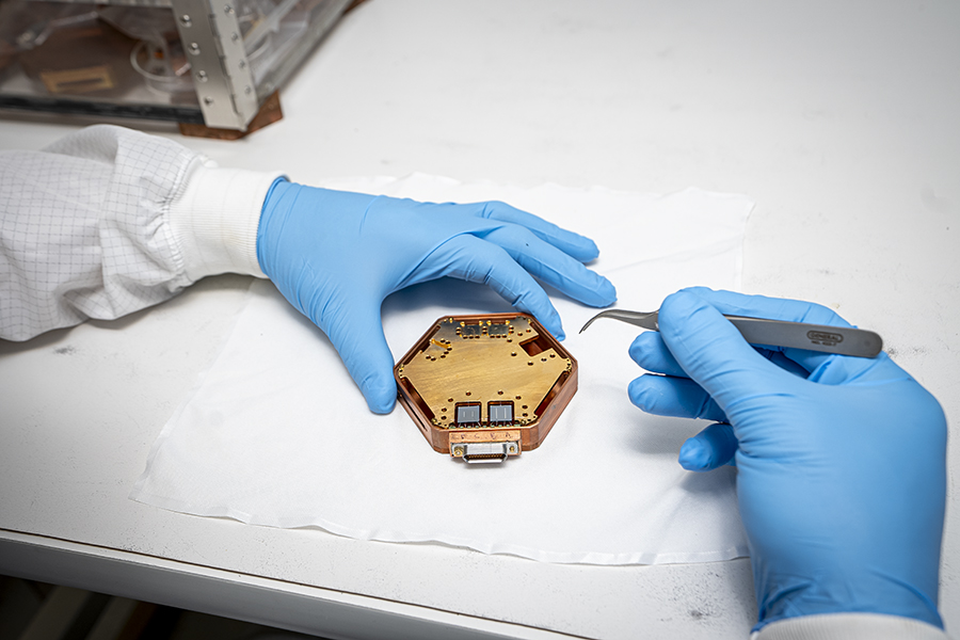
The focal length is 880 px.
> Find the distance between the hexagonal copper detector module at (485,384) and the metal tweezers at (777,333). (in metres) Just the number.
0.133
> What's the camera depth reading for the white wipe cloth (metres)? Just the number.
0.396
> How much distance separates the camera from the knit cuff of sleeve at (219,219) (metres)? Just the number.
0.478
